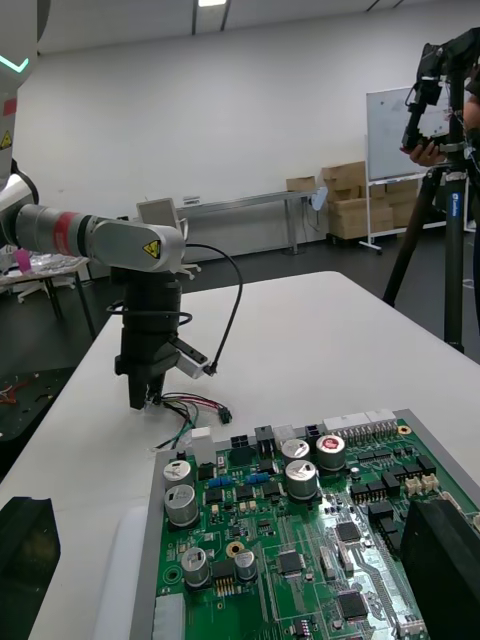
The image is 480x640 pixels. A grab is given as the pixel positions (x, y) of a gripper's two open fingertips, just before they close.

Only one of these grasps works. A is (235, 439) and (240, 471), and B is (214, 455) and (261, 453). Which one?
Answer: A

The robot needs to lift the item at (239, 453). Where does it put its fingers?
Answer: [[234, 434], [251, 476]]

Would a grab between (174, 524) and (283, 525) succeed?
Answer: No

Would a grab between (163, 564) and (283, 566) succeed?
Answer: Yes

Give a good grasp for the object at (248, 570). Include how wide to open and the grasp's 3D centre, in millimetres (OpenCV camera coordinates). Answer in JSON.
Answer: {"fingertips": [[165, 570], [278, 570]], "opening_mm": 57, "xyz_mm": [-7, 123, 192]}

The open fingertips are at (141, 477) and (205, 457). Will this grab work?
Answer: No

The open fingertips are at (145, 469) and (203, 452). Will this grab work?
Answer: No

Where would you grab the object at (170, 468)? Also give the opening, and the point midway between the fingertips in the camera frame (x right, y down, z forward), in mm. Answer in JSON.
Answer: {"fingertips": [[147, 507], [213, 488]], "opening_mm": 41, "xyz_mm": [-33, 108, 239]}

